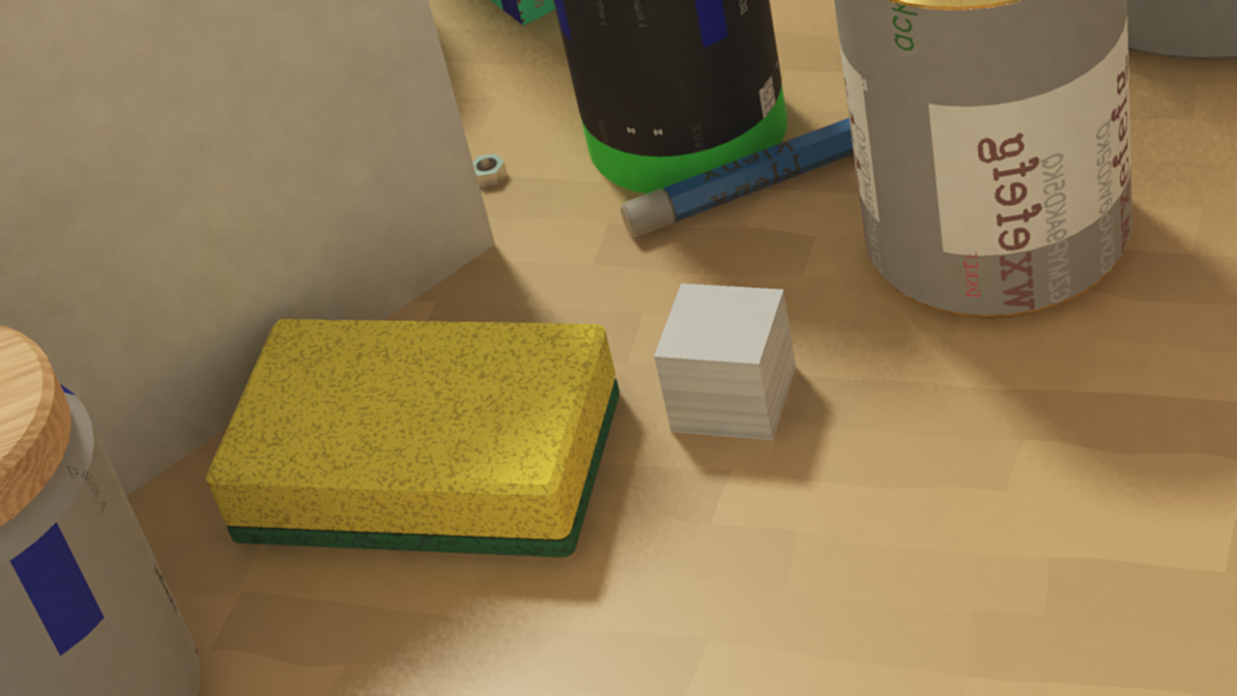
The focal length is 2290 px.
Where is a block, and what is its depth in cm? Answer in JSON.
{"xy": [726, 361], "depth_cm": 58.7}
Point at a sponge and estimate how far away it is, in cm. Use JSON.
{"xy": [418, 437], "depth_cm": 58.8}
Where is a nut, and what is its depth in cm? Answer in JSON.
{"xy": [489, 170], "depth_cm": 70.8}
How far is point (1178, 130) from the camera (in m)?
0.666
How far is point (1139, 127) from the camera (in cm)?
67.0
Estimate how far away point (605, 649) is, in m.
0.561
